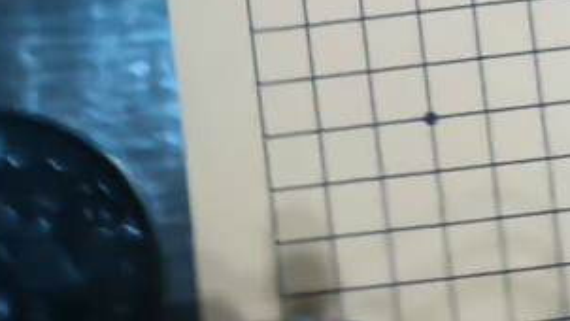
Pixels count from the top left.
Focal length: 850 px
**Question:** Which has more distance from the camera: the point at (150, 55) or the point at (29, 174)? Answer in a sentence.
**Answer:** It would be the point at (150, 55).

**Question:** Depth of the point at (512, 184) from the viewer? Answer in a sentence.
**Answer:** I'd estimate 378 mm.

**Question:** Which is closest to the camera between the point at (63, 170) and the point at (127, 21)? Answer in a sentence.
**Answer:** It looks like the point at (63, 170) is nearer.

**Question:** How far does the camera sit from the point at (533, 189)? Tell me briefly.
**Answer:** 380 mm or so.

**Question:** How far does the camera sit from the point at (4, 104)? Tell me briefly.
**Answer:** Around 341 mm.

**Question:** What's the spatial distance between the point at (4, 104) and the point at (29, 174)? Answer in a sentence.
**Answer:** They're about 56 mm apart.

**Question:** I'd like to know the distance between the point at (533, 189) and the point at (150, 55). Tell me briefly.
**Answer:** ~171 mm

